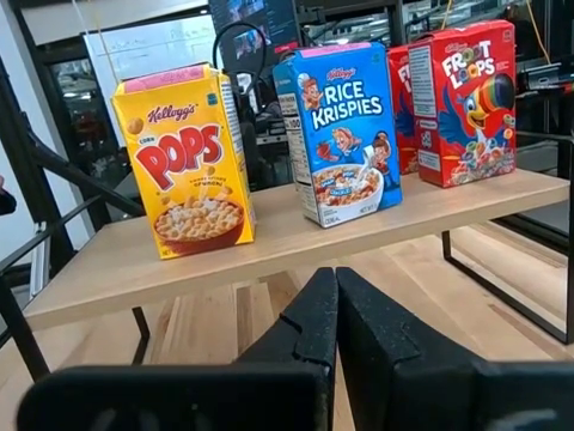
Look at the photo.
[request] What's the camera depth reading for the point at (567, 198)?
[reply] 0.285 m.
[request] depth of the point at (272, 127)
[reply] 0.573 m.
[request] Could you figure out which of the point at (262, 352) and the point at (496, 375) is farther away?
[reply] The point at (262, 352).
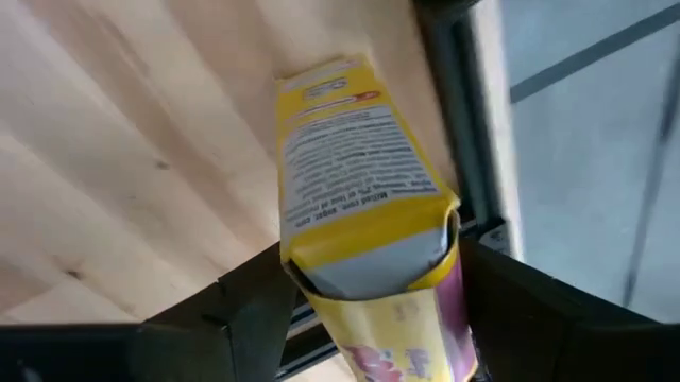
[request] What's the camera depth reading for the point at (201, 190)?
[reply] 0.188 m.
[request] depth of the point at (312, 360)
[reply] 0.256 m.
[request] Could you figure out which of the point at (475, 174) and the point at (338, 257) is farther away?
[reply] The point at (475, 174).
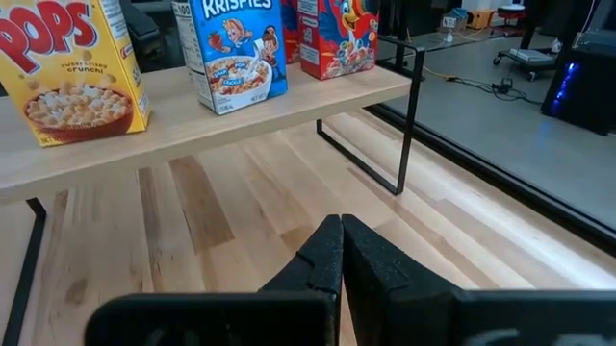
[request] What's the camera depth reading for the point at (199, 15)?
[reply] 0.216 m.
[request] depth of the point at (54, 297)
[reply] 0.290 m.
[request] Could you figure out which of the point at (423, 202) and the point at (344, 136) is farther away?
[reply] The point at (344, 136).
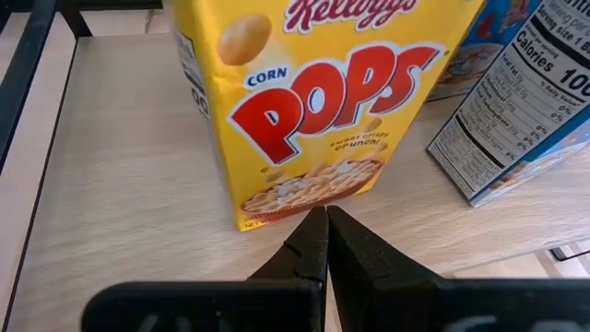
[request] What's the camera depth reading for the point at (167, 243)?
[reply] 0.134 m.
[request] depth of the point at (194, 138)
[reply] 0.167 m.
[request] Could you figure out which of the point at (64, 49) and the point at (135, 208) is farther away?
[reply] The point at (64, 49).
